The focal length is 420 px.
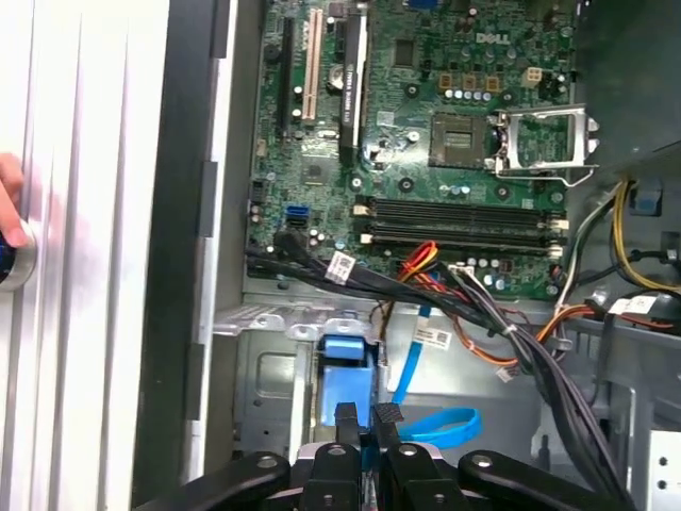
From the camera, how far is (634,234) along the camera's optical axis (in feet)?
1.106

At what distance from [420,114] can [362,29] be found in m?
0.090

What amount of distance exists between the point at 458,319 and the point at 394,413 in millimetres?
201

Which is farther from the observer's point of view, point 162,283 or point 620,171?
point 620,171

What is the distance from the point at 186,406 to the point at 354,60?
0.713 ft

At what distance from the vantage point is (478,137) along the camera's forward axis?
328 millimetres

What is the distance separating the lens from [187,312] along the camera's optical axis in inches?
6.70

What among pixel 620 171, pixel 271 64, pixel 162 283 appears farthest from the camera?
pixel 271 64

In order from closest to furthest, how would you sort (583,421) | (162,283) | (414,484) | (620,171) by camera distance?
(414,484), (162,283), (583,421), (620,171)

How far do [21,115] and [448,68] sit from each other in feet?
1.156

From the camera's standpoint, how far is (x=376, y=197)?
32.0 cm

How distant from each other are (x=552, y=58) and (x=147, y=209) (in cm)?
34.9

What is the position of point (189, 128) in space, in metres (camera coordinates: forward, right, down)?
(0.171, -0.060, -0.054)

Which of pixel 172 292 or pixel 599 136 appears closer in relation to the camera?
pixel 172 292

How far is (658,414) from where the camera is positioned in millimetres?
220

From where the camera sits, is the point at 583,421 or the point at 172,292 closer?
the point at 172,292

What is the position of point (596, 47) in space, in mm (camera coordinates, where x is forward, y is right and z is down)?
(315, 195, -161)

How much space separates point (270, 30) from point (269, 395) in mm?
291

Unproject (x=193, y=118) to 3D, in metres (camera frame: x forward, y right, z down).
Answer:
(0.171, -0.059, -0.057)

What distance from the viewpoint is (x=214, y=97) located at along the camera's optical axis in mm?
176

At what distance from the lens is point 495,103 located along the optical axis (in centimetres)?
33.0

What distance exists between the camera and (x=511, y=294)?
329 millimetres

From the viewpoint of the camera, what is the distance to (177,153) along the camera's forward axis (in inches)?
6.71
